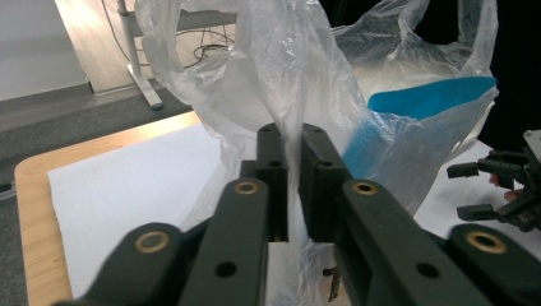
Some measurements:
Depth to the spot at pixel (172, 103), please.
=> 159.5 cm.
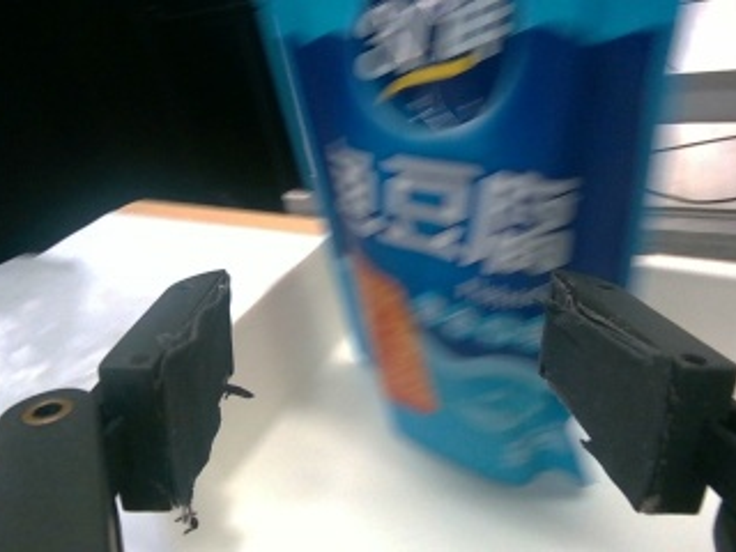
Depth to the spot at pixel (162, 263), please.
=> 50.6 cm.
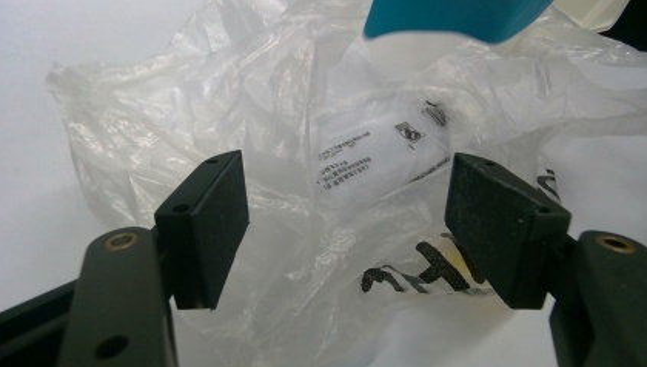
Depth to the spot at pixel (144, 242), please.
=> 7.0 cm.
